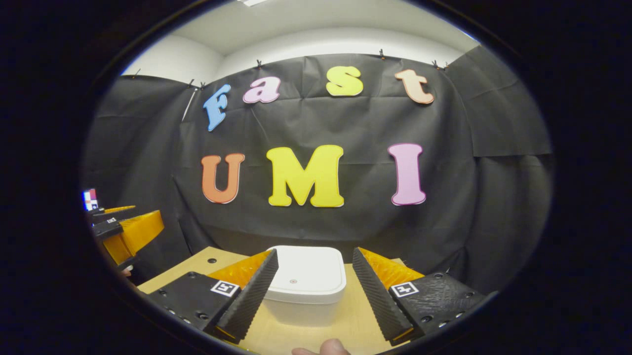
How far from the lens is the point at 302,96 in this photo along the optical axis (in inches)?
26.66

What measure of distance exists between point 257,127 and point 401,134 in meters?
0.675

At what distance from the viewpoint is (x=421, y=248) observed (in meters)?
0.637

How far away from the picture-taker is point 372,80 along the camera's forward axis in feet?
1.982

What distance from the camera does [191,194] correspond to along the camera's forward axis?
770mm

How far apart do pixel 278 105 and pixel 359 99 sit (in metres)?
0.400

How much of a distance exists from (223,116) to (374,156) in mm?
874

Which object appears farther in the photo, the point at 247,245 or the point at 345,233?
the point at 247,245

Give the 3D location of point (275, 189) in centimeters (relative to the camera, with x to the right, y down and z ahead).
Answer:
(-16.9, -2.0, 70.5)

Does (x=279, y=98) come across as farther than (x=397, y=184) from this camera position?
Yes

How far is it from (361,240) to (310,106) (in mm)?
745

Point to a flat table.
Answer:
(355, 315)

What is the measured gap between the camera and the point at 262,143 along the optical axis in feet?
2.325

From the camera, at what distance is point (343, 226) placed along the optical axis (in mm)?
672

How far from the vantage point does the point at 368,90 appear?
616 mm

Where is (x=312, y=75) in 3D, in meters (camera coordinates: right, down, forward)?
(-0.004, -0.731, 0.658)

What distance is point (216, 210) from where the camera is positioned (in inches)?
29.99

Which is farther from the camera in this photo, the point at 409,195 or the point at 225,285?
the point at 409,195

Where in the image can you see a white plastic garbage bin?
(306, 286)
